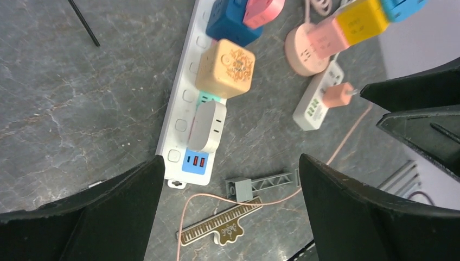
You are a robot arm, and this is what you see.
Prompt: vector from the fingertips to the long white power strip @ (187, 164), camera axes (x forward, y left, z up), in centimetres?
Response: (16.6, 6.0, -2.6)

